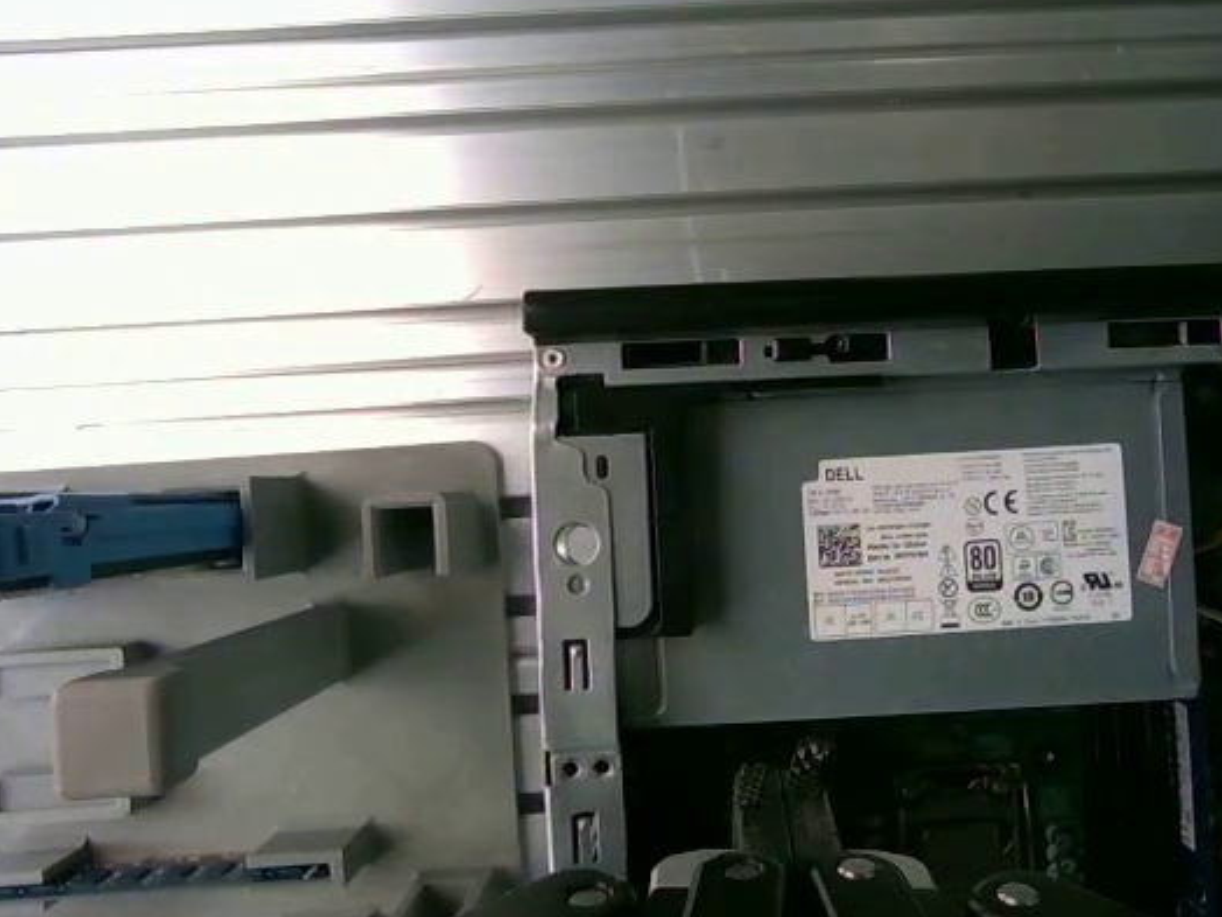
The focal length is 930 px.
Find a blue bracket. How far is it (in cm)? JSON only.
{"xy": [43, 540], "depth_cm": 22.7}
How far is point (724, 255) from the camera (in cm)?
37.5
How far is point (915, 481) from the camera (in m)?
0.22
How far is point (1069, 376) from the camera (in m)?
0.22
